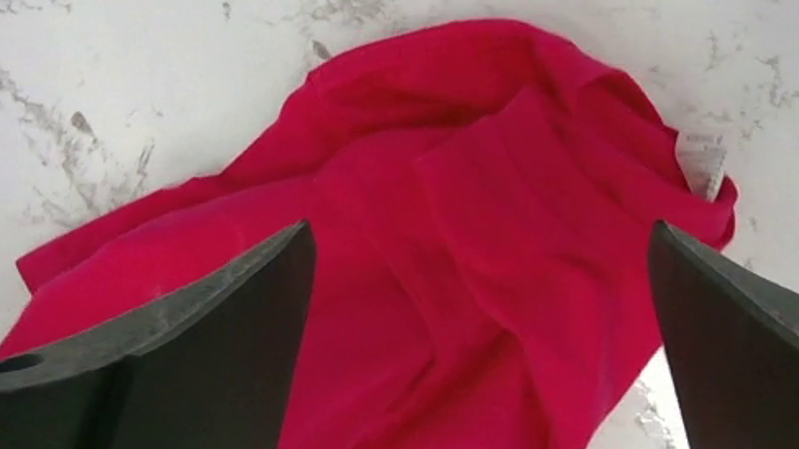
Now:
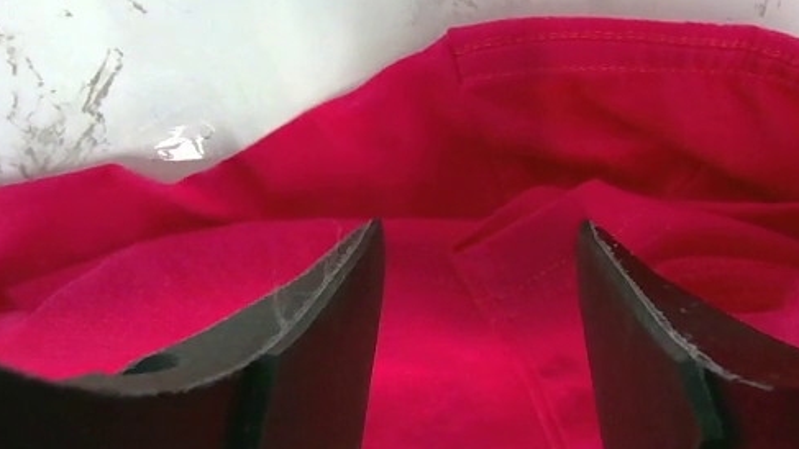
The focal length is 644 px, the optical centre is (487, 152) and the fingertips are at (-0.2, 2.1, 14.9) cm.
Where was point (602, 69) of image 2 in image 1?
[386, 65]
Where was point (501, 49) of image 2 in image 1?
[334, 70]
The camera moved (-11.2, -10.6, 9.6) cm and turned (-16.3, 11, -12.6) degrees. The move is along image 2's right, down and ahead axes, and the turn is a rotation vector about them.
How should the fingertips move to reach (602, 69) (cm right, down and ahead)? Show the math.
In image 1: (386, 65)
Lens distortion: small
Without the rotation = (386, 65) rotated by (16.3, -11, 12.6) degrees = (285, -182)
Shift in x = 285 - 602 = -317 px
Pixels from centre = 285 - 487 = -202 px
Depth = (focal length * move right - pixels from centre * move ahead) / shift = (644 * (-11.2) - (-202) * 9.6) / (-317) = (-7212.8 - (-1939.2)) / (-317) = -5273.6 / (-317) = 16.6 cm
Right of the camera = (x - centre x) * depth / focal length = (602 - 487) * 16.6 / 644 = 3.0 cm
Down from the camera = (y - centre y) * depth / focal length = (69 - 152) * 16.6 / 644 = -2.1 cm
From the fingertips = (right, down, depth) - fingertips = (3.0, -2.1, 16.6) - (-0.2, 2.1, 14.9) = (3.2, -4.2, 1.7) cm
Between the fingers? no
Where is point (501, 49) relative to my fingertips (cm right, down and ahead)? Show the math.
In image 1: (334, 70)
Lens distortion: small
Without the rotation = (334, 70) rotated by (16.3, -11, 12.6) degrees = (222, -194)
Shift in x = 222 - 501 = -279 px
Pixels from centre = 222 - 487 = -265 px
Depth = (focal length * move right - pixels from centre * move ahead) / shift = (644 * (-11.2) - (-265) * 9.6) / (-279) = (-7212.8 - (-2544)) / (-279) = -4668.8 / (-279) = 16.7 cm
Right of the camera = (x - centre x) * depth / focal length = (501 - 487) * 16.7 / 644 = 0.4 cm
Down from the camera = (y - centre y) * depth / focal length = (49 - 152) * 16.7 / 644 = -2.7 cm
From the fingertips = (right, down, depth) - fingertips = (0.4, -2.7, 16.7) - (-0.2, 2.1, 14.9) = (0.6, -4.8, 1.8) cm
Between the fingers? no
